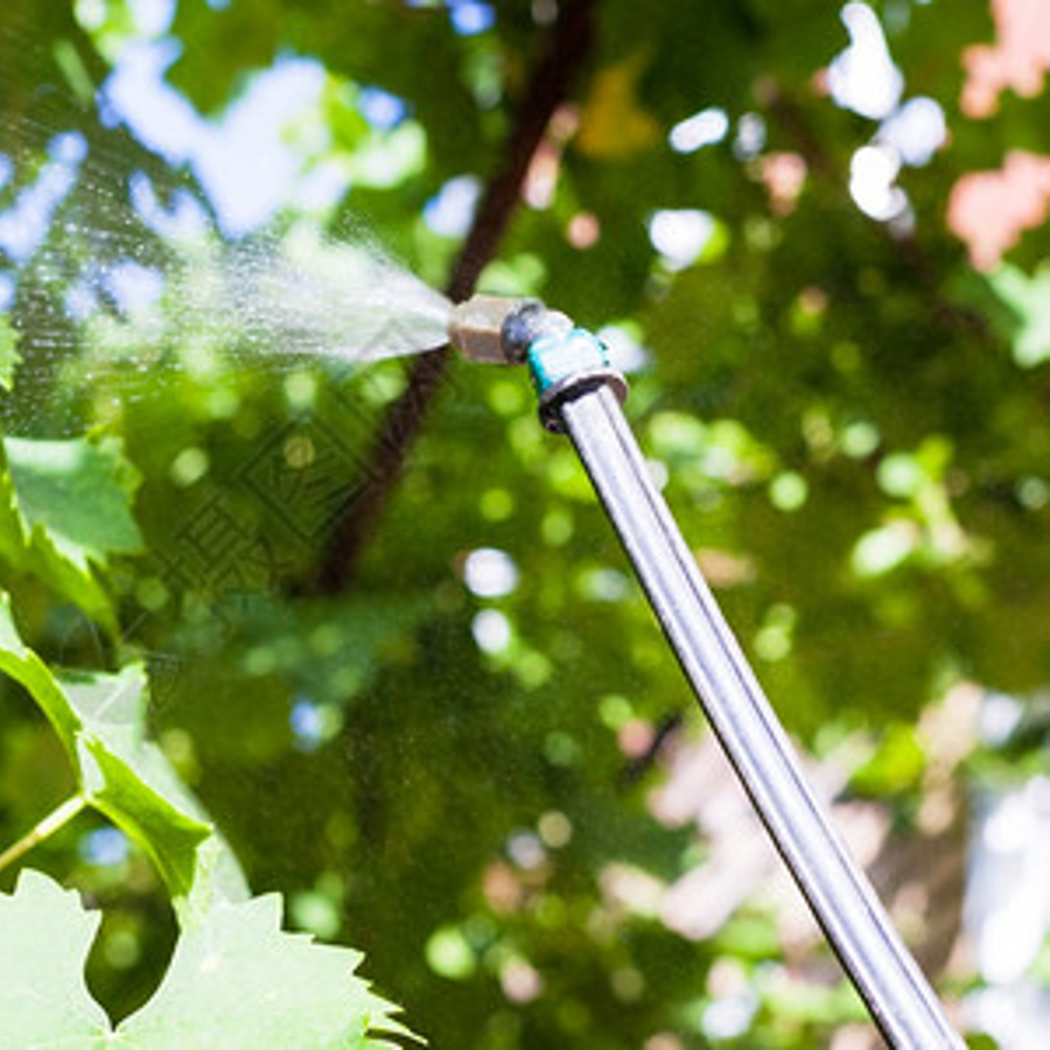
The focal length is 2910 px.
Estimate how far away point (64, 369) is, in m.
0.963
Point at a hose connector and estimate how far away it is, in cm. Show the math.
Pixel: (533, 348)
Endpoints: (456, 306), (624, 393)
Apparent size = √((624 - 456)² + (393 - 306)²) = 189 px
True size ≈ 4.8 cm
Depth = focal length × true size / apparent size = 2910 × 4.8 / 189 = 73.9 cm
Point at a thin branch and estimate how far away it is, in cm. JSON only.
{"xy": [36, 834], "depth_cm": 74.6}
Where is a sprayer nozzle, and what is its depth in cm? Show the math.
Pixel: (502, 327)
Endpoints: (449, 330), (572, 323)
Apparent size = √((572 - 449)² + (330 - 323)²) = 123 px
True size ≈ 3.3 cm
Depth = focal length × true size / apparent size = 2910 × 3.3 / 123 = 78.1 cm
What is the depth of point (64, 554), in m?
0.877
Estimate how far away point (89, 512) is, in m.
0.898
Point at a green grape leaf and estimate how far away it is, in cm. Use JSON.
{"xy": [99, 740], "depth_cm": 73.2}
